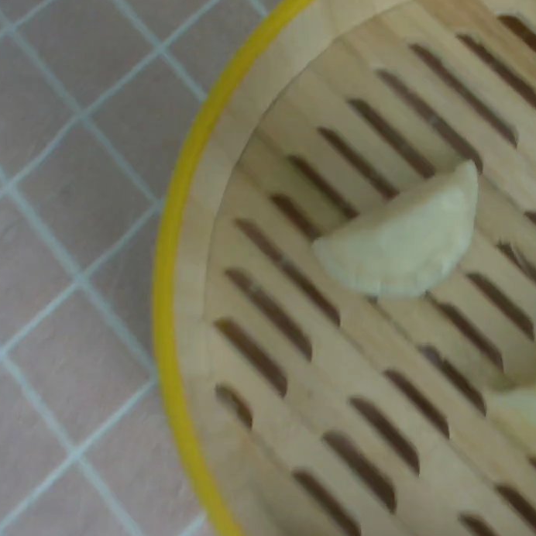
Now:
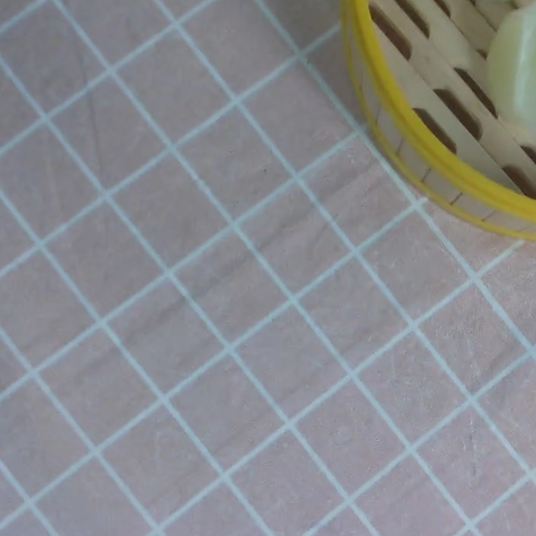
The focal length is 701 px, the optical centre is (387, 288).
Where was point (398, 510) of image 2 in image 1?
out of view
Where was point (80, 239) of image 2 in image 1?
out of view
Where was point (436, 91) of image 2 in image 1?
[325, 439]
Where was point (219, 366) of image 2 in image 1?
out of view
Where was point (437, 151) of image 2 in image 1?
out of view
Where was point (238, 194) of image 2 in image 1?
out of view
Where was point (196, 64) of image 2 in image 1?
[27, 404]
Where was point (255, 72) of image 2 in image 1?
[104, 404]
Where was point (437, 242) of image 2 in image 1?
out of view
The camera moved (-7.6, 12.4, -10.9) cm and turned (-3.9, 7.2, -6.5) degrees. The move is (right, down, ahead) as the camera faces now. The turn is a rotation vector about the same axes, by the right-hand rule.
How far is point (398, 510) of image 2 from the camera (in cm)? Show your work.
Same point in image 1: out of view, so can't triangulate
Depth ≈ 36.1 cm
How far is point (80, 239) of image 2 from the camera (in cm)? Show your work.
Same point in image 1: out of view, so can't triangulate
Depth ≈ 35.8 cm
